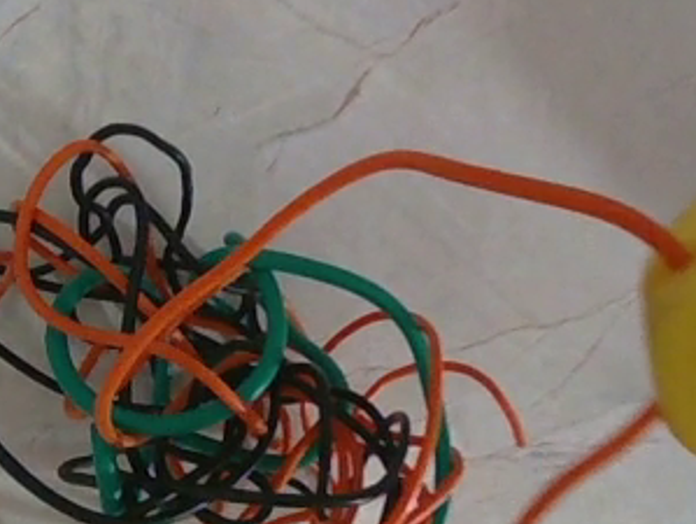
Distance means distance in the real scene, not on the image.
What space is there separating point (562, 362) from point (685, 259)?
145mm

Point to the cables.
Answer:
(206, 427)

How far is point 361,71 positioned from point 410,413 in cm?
7.3

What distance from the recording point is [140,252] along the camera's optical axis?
0.529 ft

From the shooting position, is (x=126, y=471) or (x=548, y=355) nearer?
(x=126, y=471)

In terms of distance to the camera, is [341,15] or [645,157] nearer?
[341,15]

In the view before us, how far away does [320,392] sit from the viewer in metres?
0.16

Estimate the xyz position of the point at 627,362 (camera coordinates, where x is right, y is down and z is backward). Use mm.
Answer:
(67, 24, -219)

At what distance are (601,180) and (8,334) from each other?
0.14 meters

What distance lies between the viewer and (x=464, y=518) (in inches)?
7.86

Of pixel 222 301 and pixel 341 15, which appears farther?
pixel 341 15

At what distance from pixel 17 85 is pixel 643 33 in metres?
0.14

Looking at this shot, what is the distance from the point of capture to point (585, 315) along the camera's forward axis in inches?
8.40

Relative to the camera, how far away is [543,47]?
20.9cm

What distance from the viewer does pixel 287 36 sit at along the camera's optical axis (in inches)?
7.24

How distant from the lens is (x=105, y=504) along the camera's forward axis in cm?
15.4

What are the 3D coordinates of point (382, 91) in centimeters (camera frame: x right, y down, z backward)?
(0.7, -3.6, -19.2)

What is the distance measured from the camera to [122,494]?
154 millimetres
